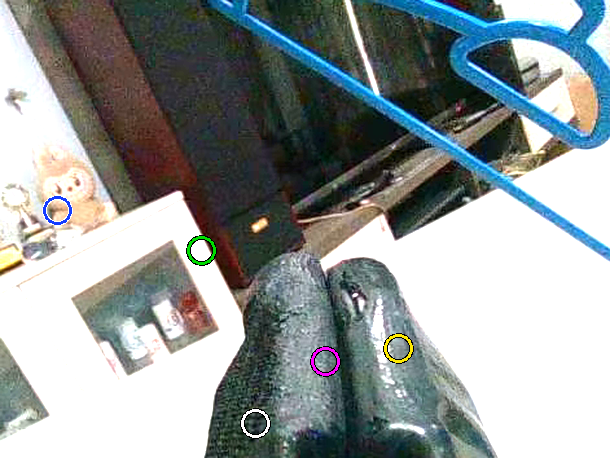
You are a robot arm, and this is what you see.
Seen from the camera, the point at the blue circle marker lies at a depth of 1186mm.
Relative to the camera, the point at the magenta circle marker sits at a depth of 67mm.
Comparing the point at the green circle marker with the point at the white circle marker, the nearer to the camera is the point at the white circle marker.
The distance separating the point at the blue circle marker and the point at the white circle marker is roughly 1260mm.
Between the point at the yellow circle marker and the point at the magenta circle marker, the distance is 10mm.
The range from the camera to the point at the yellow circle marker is 69mm.
